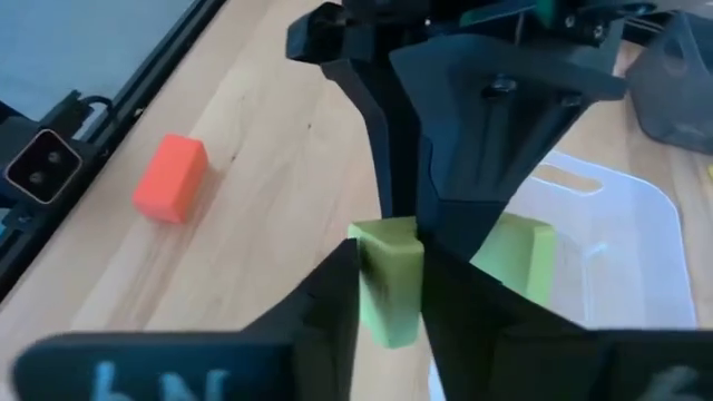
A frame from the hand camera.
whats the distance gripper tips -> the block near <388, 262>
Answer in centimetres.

1.5 cm.

